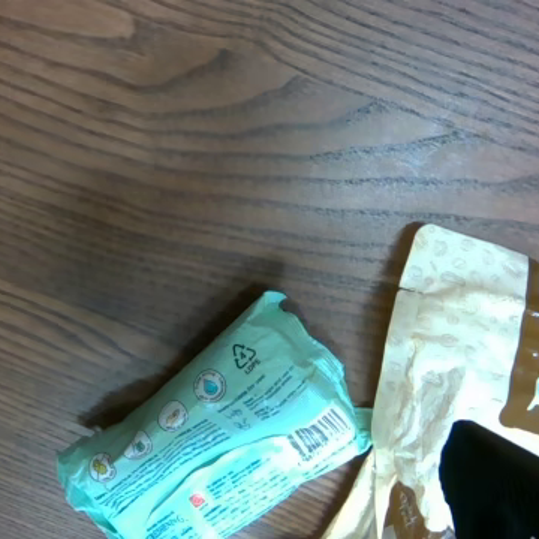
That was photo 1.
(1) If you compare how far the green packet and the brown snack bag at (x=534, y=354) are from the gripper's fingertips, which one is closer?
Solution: The green packet
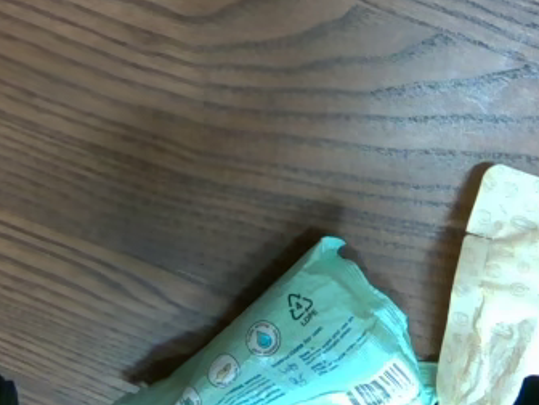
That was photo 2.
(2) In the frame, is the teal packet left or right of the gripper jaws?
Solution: Right
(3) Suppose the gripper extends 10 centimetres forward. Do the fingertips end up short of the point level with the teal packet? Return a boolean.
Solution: False
